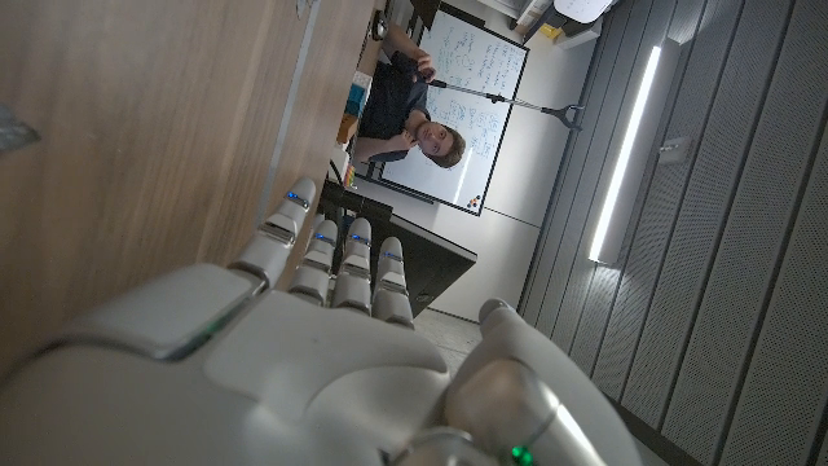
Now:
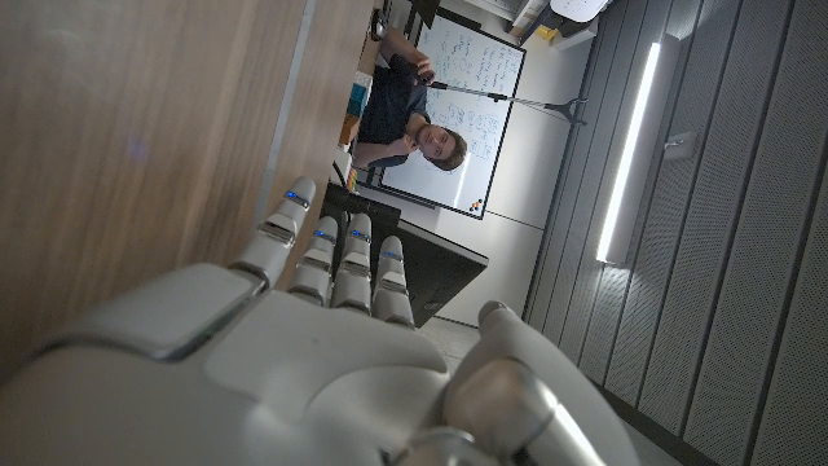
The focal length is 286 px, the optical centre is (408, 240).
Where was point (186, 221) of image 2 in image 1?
[205, 220]
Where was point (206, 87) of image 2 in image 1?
[222, 118]
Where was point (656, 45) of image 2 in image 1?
[657, 49]
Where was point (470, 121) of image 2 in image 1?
[471, 118]
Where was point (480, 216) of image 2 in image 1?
[478, 213]
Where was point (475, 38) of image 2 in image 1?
[478, 34]
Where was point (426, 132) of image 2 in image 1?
[425, 129]
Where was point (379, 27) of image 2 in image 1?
[380, 28]
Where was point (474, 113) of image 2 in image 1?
[475, 110]
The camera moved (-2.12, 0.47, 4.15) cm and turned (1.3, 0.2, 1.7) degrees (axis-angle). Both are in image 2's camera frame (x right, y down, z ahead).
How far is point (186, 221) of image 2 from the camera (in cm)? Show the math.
In image 1: (205, 220)
Lens distortion: small
With the camera's turn undone = (205, 220) rotated by (-1.3, -0.2, -1.7) degrees = (203, 233)
Disparity in x = 203 - 186 = 17 px
Pixels from centre = 203 - 408 = -205 px
Depth = (focal length * move right - pixels from centre * move ahead) / disparity = (286 * (-2.12) - (-205) * 4.15) / 17 = (-606.32 - (-850.75)) / 17 = 244.43 / 17 = 14.4 cm
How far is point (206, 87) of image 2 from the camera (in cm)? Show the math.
In image 1: (222, 118)
Lens distortion: small, but non-square pixels can throw off triangulation
Depth by eye ~ 13.1 cm
